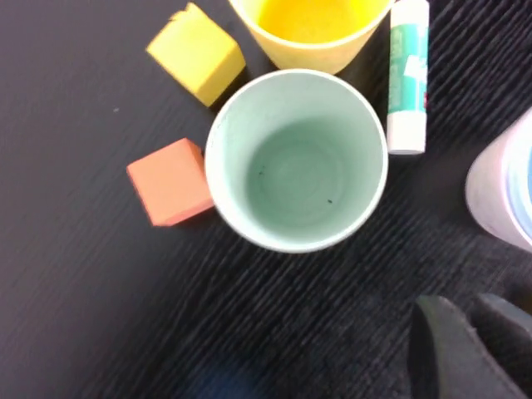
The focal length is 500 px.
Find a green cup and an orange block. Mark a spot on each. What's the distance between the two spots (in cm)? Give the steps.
Green cup: pixel (297, 170), depth: about 28.3 cm
Orange block: pixel (170, 182), depth: about 27.1 cm
Gap across the image: about 6.9 cm
Depth gap = 28.3 - 27.1 = 1.2 cm
Distance = sqrt(gap across the image^2 + depth gap^2) = sqrt(6.9^2 + 1.2^2) = 7.0 cm
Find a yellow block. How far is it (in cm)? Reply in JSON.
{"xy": [197, 51], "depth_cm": 27.2}
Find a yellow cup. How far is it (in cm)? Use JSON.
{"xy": [312, 28], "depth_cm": 29.7}
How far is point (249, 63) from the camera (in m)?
0.32
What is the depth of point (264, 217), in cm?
26.1
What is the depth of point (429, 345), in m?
0.09
